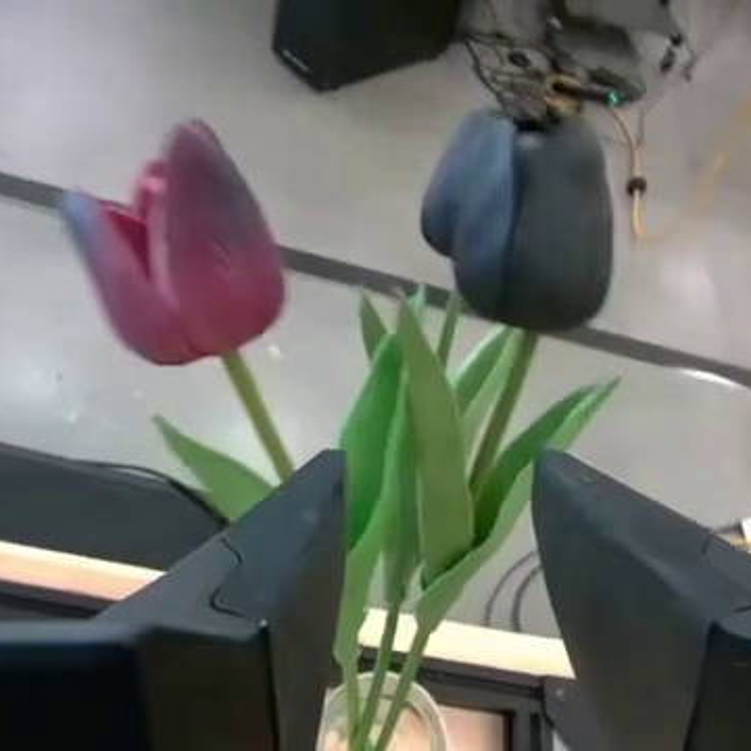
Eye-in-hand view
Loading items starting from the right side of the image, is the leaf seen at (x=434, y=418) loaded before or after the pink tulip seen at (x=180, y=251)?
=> before
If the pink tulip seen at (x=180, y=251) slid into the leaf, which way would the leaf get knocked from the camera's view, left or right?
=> right
